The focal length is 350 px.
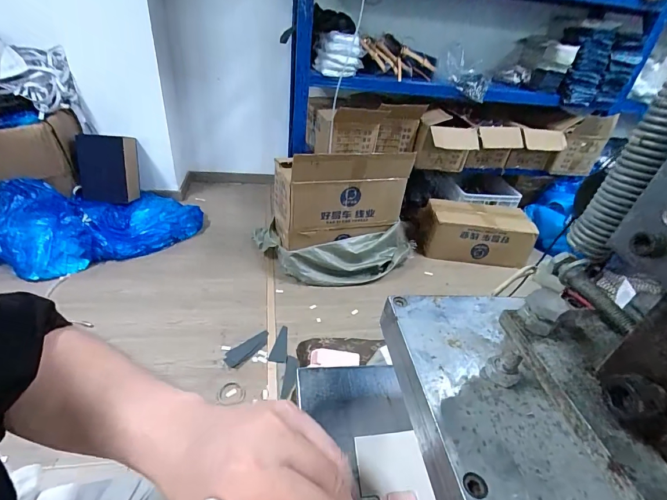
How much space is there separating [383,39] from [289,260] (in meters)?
1.120

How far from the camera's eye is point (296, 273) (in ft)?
5.579

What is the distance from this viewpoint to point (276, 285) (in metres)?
1.672

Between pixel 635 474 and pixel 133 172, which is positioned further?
pixel 133 172

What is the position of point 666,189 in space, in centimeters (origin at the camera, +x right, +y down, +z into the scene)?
(13.4, -2.4, 14.3)

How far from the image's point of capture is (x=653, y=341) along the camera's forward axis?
155 mm

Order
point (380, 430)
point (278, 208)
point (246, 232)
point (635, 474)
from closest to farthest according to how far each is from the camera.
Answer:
point (635, 474), point (380, 430), point (278, 208), point (246, 232)

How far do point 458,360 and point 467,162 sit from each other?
190.9 cm

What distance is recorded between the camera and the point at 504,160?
1957 millimetres

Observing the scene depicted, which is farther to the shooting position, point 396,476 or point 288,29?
point 288,29

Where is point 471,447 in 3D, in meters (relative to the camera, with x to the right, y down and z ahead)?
(0.076, 0.109, 0.193)

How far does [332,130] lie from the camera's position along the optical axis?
173.7 centimetres

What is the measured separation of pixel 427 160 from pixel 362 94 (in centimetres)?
48.2

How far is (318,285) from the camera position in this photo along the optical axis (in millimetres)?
1699

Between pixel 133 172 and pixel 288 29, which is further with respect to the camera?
pixel 133 172

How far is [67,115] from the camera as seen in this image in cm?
175.6

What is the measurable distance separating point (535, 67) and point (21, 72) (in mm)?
2507

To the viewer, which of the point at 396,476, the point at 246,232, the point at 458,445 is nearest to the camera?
the point at 458,445

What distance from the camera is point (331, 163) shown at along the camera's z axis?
1.422 meters

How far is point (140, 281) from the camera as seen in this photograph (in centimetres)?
158.2

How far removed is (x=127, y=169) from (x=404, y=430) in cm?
228.4

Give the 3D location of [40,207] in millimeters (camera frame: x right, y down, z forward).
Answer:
(-1358, -198, 1610)

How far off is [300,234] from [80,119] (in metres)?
1.296
